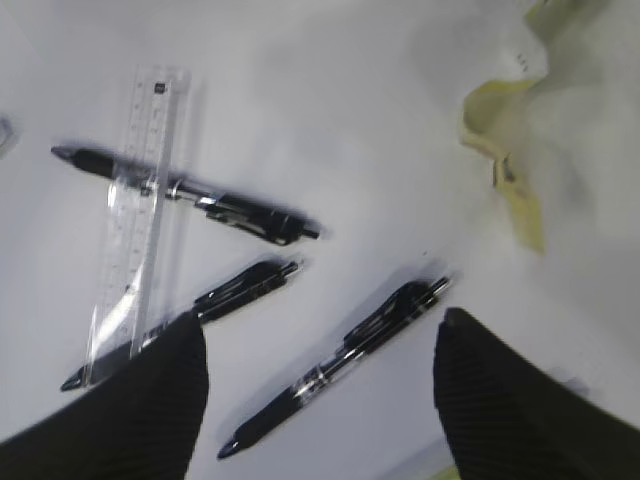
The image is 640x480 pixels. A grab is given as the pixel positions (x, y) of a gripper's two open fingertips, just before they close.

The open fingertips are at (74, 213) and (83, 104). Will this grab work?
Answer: Yes

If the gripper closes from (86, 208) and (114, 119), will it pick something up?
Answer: Yes

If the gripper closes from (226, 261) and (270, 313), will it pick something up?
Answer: Yes

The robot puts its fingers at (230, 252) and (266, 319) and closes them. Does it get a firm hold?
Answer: Yes

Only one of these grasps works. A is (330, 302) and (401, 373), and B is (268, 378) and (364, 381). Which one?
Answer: A

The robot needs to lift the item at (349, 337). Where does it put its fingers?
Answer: [[305, 343], [346, 402]]

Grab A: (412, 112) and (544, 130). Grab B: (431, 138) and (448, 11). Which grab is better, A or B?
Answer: A

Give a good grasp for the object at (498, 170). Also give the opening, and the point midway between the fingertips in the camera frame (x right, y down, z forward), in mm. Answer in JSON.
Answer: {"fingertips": [[418, 95], [544, 133]], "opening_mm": 57, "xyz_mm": [71, -48, 220]}

